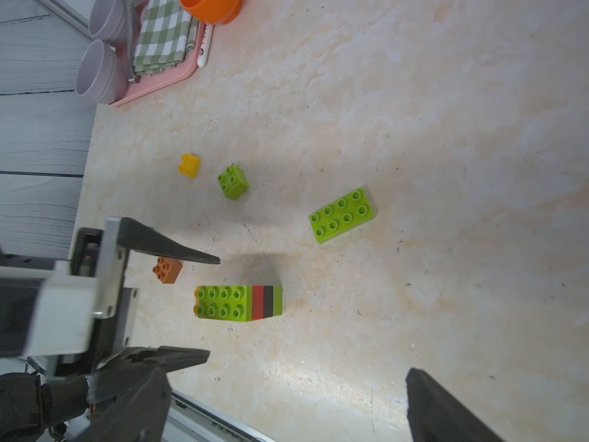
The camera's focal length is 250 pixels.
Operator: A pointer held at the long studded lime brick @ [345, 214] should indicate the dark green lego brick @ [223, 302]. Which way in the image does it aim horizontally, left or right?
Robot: Left.
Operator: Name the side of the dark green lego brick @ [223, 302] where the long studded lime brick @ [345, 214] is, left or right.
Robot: Right.
